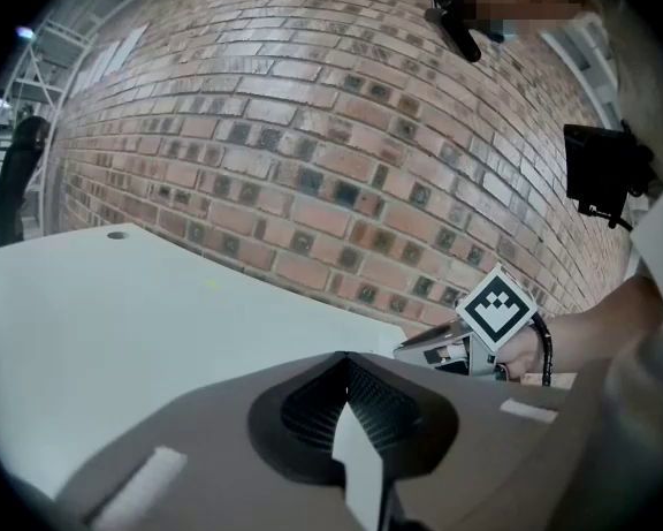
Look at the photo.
Quick sanity check: point (277, 236) more than 850mm out from the camera? True or false? False
the depth at the brick wall located at (321, 144)? Use mm. A rough figure will do. 300
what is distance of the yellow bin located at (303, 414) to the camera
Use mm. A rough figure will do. Can't see any yellow bin
Work out how far point (344, 145) is from the camera's viewpoint. Use mm. A rough figure will do. 299
